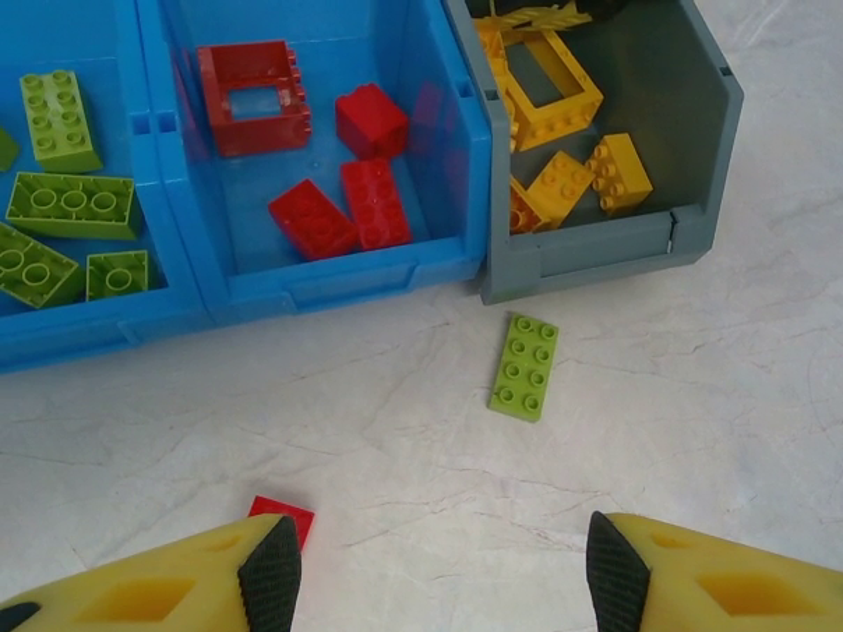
Given the location of the yellow brick at (621, 182), the move that brings the red lego at (261, 63) there in camera terms is 0.246m right, 0.081m down and 0.001m forward.
To place the grey bin at (656, 62) at the red lego at (261, 63), the robot would have to move it horizontally to the left in the image.
For the yellow brick at (621, 182) versus the grey bin at (656, 62) in the camera frame, the vertical direction is down.
